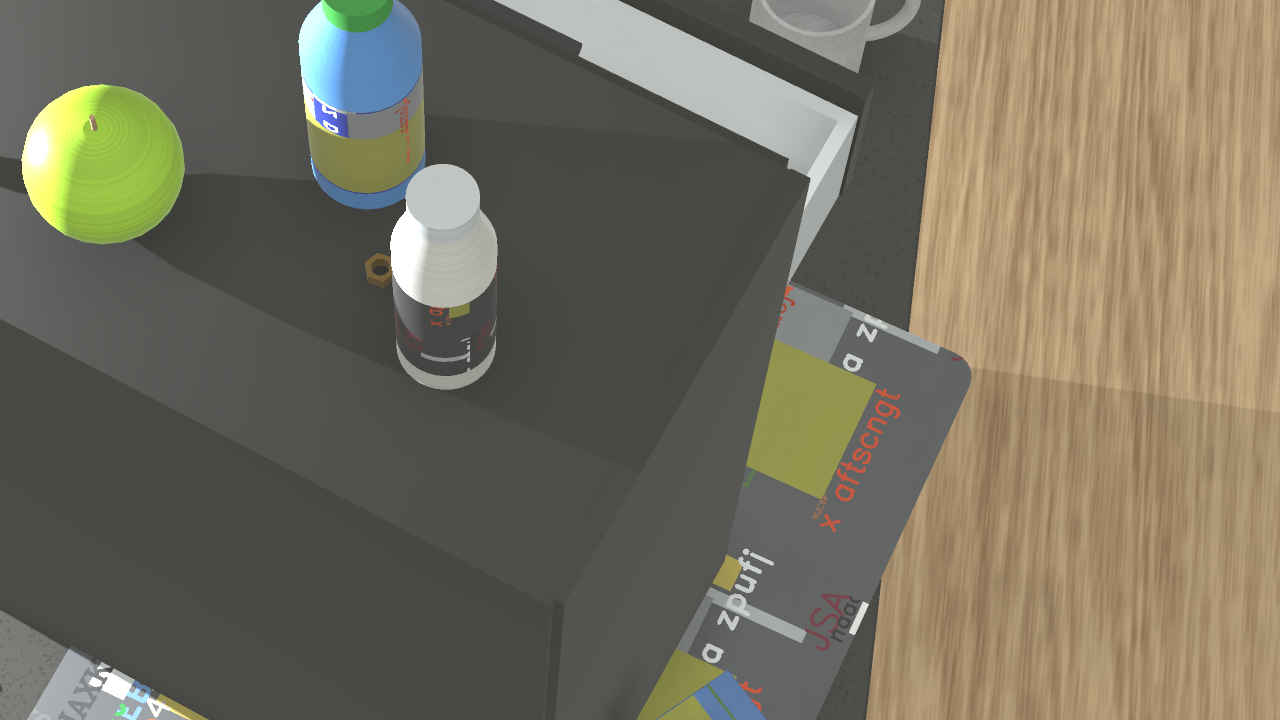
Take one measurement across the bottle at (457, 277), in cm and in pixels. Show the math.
Actual size ≈ 4.3 cm
Endpoints: (392, 277), (496, 277)
Size in the image = 496 - 392 = 104 px
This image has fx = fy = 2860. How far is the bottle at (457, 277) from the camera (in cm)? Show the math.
Distance from the camera = focal length × actual size / size in the image = 2860 × 4.3 / 104 = 118.2 cm
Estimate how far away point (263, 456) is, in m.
1.258
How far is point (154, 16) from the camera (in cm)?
134.7
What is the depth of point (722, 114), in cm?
157.9
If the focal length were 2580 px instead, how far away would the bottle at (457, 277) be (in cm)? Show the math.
Distance from the camera = focal length × actual size / size in the image = 2580 × 4.3 / 104 = 106.7 cm
